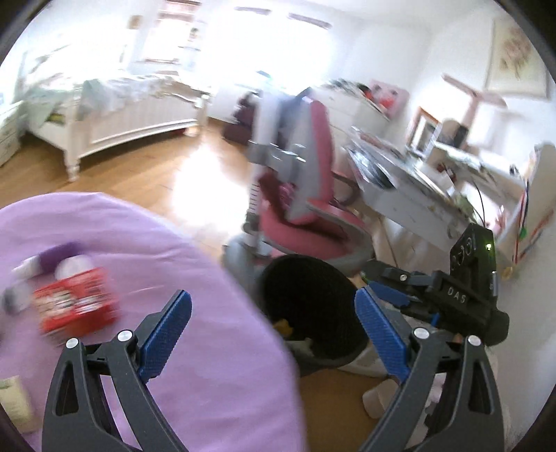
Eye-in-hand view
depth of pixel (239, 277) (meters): 0.84
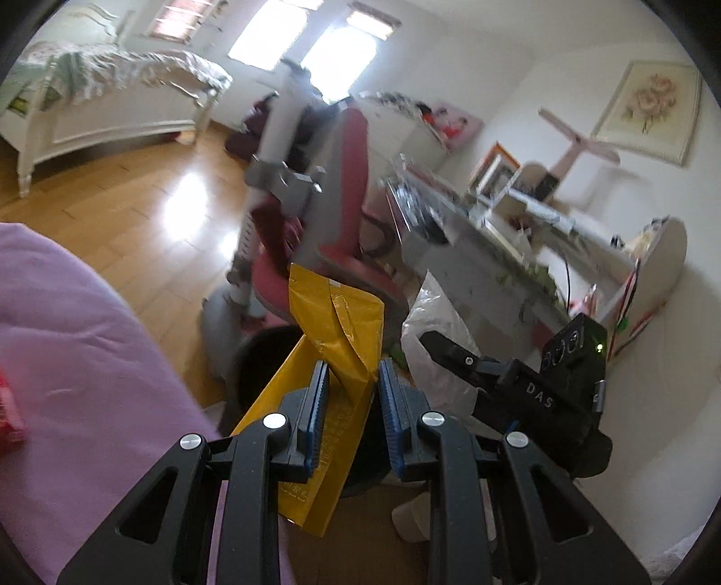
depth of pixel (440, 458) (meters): 0.06
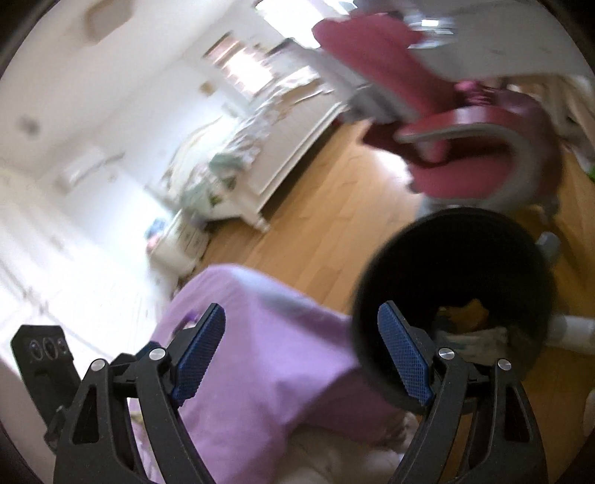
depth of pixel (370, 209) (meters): 1.16
